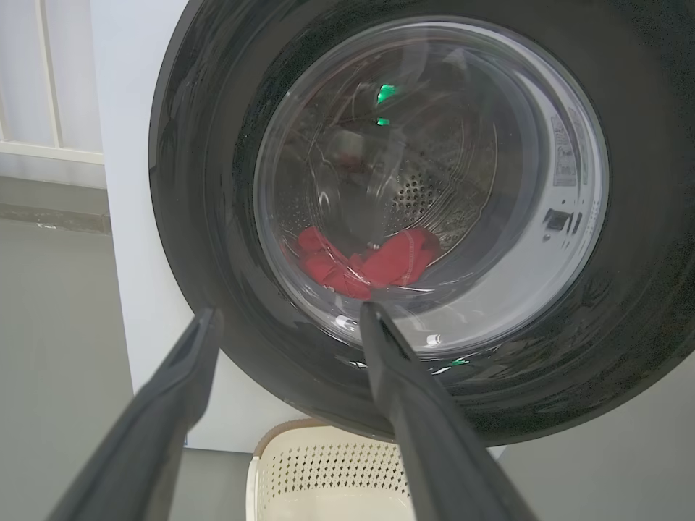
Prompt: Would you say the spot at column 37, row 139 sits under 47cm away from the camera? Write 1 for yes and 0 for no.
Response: 0

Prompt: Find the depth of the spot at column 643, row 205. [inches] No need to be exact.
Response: 13in

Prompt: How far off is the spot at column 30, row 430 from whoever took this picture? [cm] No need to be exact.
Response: 46cm

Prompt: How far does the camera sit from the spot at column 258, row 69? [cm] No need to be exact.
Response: 27cm

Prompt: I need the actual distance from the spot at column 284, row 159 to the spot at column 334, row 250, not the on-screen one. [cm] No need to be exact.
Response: 13cm

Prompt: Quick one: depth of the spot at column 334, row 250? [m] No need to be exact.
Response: 0.43m

